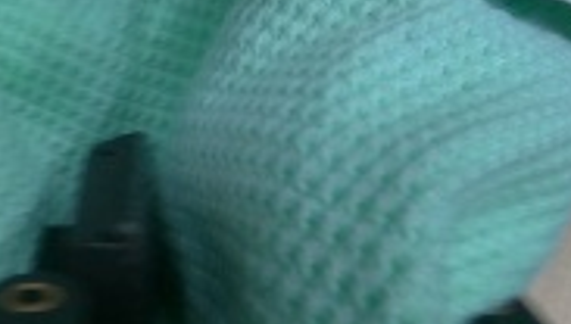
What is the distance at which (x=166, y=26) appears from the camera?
0.09 meters

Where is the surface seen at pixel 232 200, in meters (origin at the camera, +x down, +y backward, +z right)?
(0.004, -0.075, -0.006)

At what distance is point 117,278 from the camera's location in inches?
2.87

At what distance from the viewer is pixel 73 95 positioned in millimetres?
91

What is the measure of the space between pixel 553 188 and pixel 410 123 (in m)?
0.02

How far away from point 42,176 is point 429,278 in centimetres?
4.9

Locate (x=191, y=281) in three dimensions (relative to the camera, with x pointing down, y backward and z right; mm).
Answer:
(14, -80, -11)

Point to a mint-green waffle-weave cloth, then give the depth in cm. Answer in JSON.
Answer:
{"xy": [366, 244], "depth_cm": 6.7}

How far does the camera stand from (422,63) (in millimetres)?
75

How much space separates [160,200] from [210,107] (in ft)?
0.05

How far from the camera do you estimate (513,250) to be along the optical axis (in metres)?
0.08

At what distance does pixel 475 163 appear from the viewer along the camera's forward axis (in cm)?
7.3

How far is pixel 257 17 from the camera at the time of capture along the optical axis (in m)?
0.08

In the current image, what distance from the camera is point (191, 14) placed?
0.09 metres
